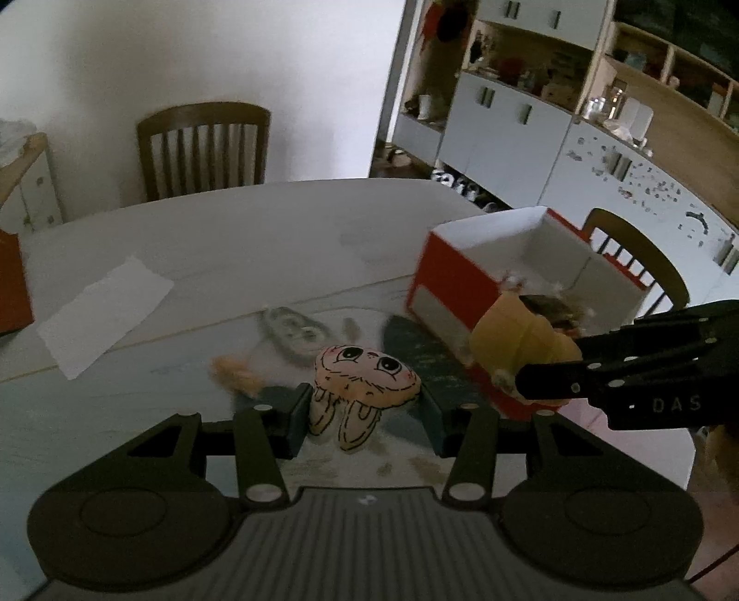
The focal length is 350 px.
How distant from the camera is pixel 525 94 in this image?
5.878 ft

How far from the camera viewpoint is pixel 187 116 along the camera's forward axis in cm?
88.9

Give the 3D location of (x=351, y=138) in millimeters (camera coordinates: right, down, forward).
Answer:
(-63, -704, 1324)

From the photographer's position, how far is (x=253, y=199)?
1.749 feet

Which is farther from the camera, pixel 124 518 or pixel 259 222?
pixel 259 222

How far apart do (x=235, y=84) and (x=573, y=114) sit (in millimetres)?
1854

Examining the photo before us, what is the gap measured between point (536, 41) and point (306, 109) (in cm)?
202.0

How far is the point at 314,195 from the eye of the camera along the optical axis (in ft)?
1.884

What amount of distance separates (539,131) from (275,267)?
84.48 inches

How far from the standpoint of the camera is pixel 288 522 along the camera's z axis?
0.050 m

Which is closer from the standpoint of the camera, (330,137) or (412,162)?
(330,137)

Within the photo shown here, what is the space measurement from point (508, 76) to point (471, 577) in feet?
9.759

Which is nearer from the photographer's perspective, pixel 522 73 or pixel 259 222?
pixel 259 222

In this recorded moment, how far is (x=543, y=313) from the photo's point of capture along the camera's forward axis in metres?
0.364

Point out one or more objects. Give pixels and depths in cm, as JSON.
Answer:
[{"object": "white paper sheet", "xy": [104, 315], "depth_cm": 31.1}, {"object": "dog", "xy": [517, 342], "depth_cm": 18.0}, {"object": "pink bunny-face plush", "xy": [364, 386], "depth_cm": 14.4}]

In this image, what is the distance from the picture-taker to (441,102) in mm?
2603

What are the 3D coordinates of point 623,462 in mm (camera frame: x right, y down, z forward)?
(57, 34, 55)

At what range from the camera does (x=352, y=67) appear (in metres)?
1.083
